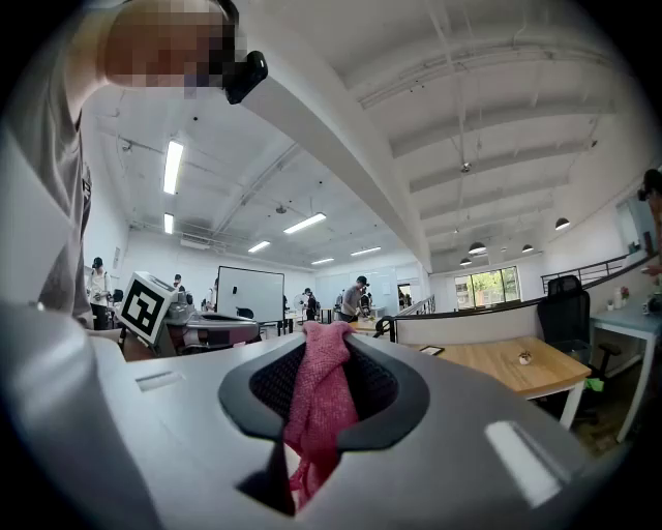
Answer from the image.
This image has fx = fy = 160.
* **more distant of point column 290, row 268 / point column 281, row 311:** point column 290, row 268
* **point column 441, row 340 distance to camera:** 3.7 feet
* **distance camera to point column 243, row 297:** 7.5 feet
